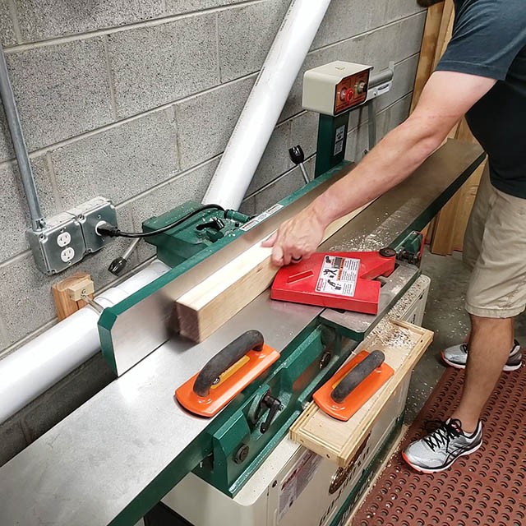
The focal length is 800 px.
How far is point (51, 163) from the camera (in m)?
1.792
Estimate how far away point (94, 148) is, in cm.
187.5
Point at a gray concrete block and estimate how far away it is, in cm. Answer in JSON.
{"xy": [118, 159], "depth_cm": 194.8}
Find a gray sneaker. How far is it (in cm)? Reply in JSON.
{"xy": [462, 357], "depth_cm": 297.3}
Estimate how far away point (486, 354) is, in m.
2.405
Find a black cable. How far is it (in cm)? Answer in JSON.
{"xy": [154, 233], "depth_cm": 196.8}
